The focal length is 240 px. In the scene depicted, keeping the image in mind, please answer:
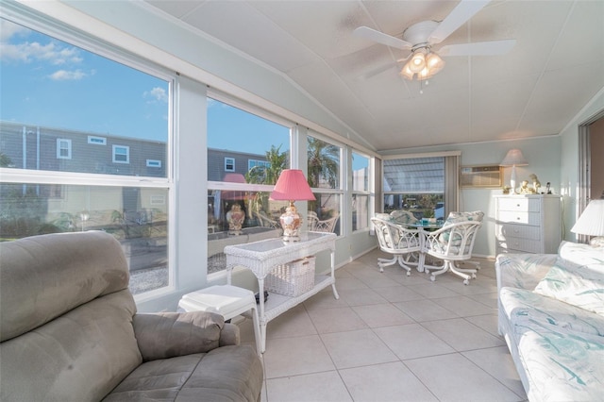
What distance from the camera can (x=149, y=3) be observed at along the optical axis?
5.32 feet

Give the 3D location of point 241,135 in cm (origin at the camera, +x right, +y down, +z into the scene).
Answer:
(-61, -66, 246)

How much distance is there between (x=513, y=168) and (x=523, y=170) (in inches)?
17.4

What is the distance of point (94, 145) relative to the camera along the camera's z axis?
4.95 feet

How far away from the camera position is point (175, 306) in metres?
1.84

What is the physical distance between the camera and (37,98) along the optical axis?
4.30 feet

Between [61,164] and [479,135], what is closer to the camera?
[61,164]

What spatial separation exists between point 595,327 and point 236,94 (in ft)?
9.41

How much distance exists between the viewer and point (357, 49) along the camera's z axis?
2.22 m

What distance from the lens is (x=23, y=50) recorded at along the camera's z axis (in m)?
1.26

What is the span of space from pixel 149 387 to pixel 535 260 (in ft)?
8.70

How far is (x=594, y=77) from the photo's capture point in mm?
2605

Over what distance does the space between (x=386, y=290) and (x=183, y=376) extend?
2.61 metres

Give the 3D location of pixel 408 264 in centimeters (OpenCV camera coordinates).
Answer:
(173, 104, 400)

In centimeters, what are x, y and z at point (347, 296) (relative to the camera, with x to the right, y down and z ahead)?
(54, 112, 287)

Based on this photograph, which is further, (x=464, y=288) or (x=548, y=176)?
(x=548, y=176)

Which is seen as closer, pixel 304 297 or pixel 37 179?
pixel 37 179

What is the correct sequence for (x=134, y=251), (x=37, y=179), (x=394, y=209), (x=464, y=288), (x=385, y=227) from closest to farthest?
(x=37, y=179), (x=134, y=251), (x=464, y=288), (x=385, y=227), (x=394, y=209)

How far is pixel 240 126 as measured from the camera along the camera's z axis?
2447 mm

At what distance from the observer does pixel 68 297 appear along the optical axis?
988 mm

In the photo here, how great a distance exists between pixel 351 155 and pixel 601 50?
295 centimetres

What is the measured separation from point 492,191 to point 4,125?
620cm

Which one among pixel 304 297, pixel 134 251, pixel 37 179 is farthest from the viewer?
pixel 304 297
